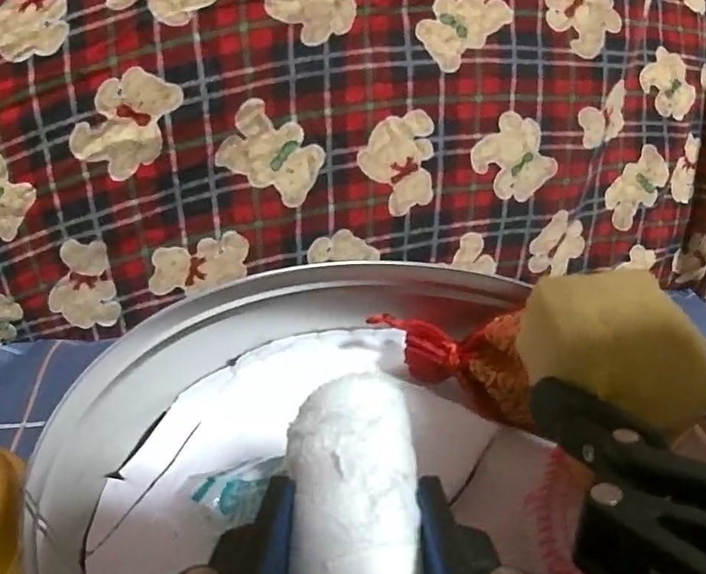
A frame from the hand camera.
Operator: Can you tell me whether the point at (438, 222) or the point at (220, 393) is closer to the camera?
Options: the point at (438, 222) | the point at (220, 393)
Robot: the point at (220, 393)
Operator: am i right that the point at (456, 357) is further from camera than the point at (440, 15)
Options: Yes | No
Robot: No
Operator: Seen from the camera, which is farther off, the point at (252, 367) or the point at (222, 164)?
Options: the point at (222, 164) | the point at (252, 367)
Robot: the point at (222, 164)
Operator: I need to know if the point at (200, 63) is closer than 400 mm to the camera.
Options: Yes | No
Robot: Yes
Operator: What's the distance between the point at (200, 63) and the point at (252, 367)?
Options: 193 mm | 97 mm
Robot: 193 mm
